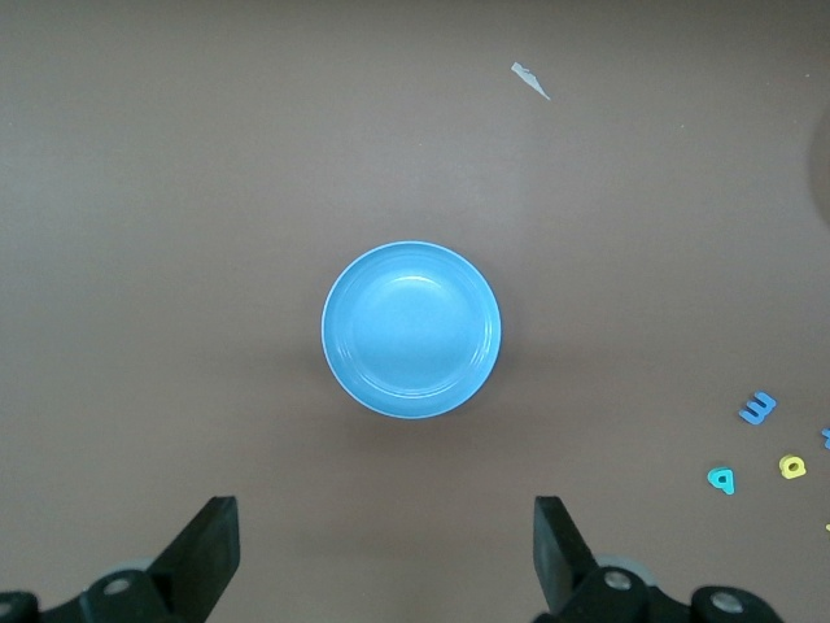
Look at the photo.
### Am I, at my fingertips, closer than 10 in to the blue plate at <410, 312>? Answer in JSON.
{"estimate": false}

